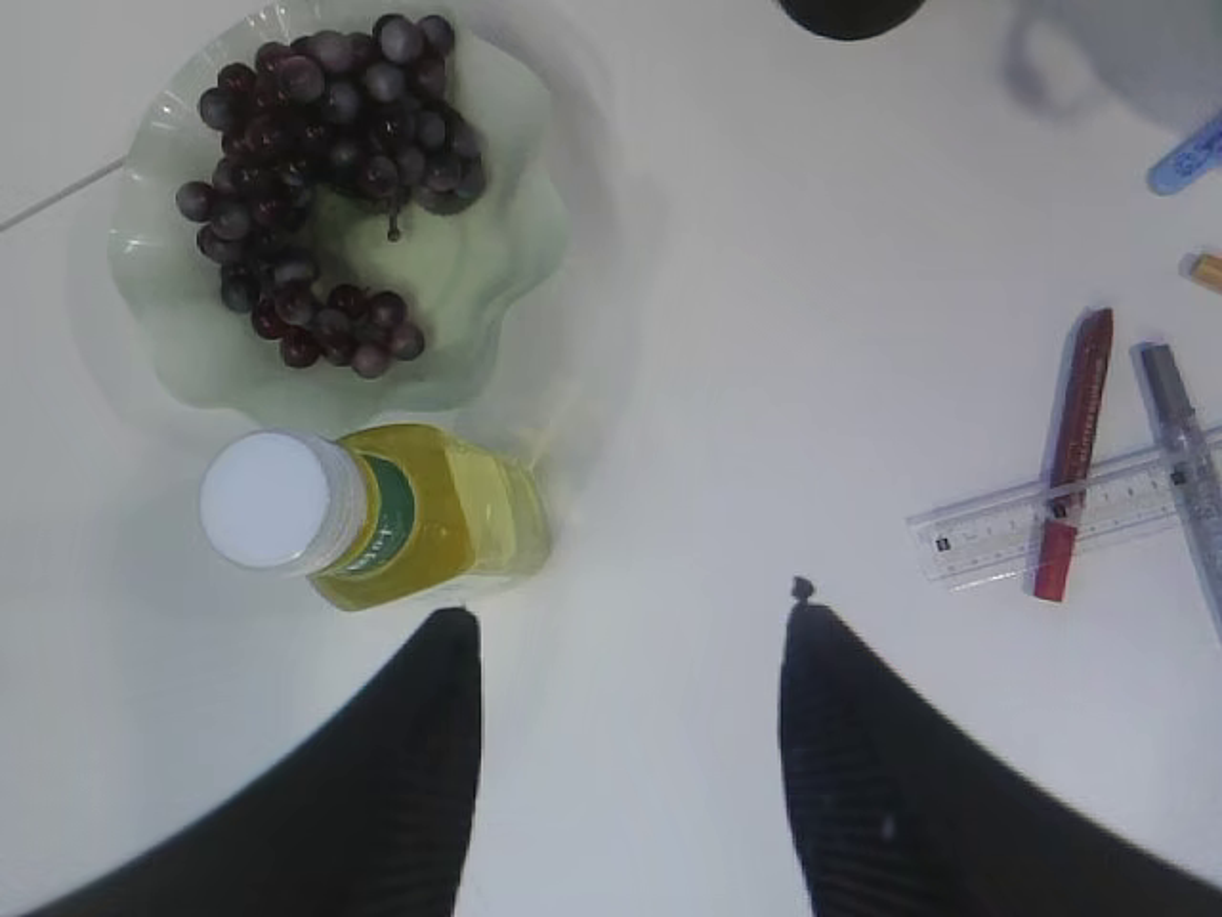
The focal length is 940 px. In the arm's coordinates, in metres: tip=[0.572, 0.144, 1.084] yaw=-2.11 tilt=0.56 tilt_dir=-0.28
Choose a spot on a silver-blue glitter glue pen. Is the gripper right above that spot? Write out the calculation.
Silver-blue glitter glue pen: at (1184, 449)
Going straight down, the gripper lands at: (729, 613)
Gap right in the image ≈ 0.195 m
Gap up in the image ≈ 0.072 m
Image right, in the arm's axes = (cos(yaw), sin(yaw)) = (cos(-2.11), sin(-2.11)) = (-0.513, -0.858)
Image up, in the arm's axes = (-sin(yaw), cos(yaw)) = (0.858, -0.513)
Move = gap right * image right + gap up * image up = 0.195 * (-0.513, -0.858) + 0.072 * (0.858, -0.513) = (-0.038, -0.204) m
Goal = tip + move = (0.572, 0.144) + (-0.038, -0.204) = (0.534, -0.060) m
Length of the move = sqrt((-0.038)^2 + (-0.204)^2) = 0.208 m
Lined up (within 0.02 m)? 0.208 >= 0.02, so no
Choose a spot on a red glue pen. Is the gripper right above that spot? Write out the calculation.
Red glue pen: at (1070, 449)
Going straight down, the gripper lands at: (729, 613)
Gap right in the image ≈ 0.149 m
Gap up in the image ≈ 0.073 m
Image right, in the arm's axes = (cos(yaw), sin(yaw)) = (cos(-2.11), sin(-2.11)) = (-0.513, -0.858)
Image up, in the arm's axes = (-sin(yaw), cos(yaw)) = (0.858, -0.513)
Move = gap right * image right + gap up * image up = 0.149 * (-0.513, -0.858) + 0.073 * (0.858, -0.513) = (-0.014, -0.165) m
Goal = tip + move = (0.572, 0.144) + (-0.014, -0.165) = (0.558, -0.021) m
Length of the move = sqrt((-0.014)^2 + (-0.165)^2) = 0.166 m
Lined up (within 0.02 m)? 0.166 >= 0.02, so no
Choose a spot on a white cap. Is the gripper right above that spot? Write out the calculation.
White cap: at (354, 528)
Going straight down, the gripper lands at: (729, 613)
Gap right in the image ≈ -0.099 m
Gap up in the image ≈ 0.028 m
Image right, in the arm's axes = (cos(yaw), sin(yaw)) = (cos(-2.11), sin(-2.11)) = (-0.513, -0.858)
Image up, in the arm's axes = (-sin(yaw), cos(yaw)) = (0.858, -0.513)
Move = gap right * image right + gap up * image up = -0.099 * (-0.513, -0.858) + 0.028 * (0.858, -0.513) = (0.075, 0.071) m
Goal = tip + move = (0.572, 0.144) + (0.075, 0.071) = (0.647, 0.215) m
Length of the move = sqrt(0.075^2 + 0.071^2) = 0.103 m
Lined up (within 0.02 m)? 0.103 >= 0.02, so no
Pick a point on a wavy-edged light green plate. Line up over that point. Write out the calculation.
Wavy-edged light green plate: at (535, 230)
Going straight down, the gripper lands at: (729, 613)
Gap right in the image ≈ -0.086 m
Gap up in the image ≈ 0.175 m
Image right, in the arm's axes = (cos(yaw), sin(yaw)) = (cos(-2.11), sin(-2.11)) = (-0.513, -0.858)
Image up, in the arm's axes = (-sin(yaw), cos(yaw)) = (0.858, -0.513)
Move = gap right * image right + gap up * image up = -0.086 * (-0.513, -0.858) + 0.175 * (0.858, -0.513) = (0.194, -0.016) m
Goal = tip + move = (0.572, 0.144) + (0.194, -0.016) = (0.766, 0.128) m
Length of the move = sqrt(0.194^2 + (-0.016)^2) = 0.195 m
Already lined up (within 0.02 m)? 0.195 >= 0.02, so no
